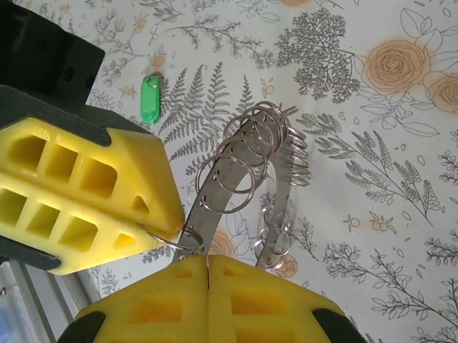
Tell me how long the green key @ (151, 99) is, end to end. Best guess, 5.1 cm.
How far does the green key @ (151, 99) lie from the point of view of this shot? Estimated at 32.3 cm.
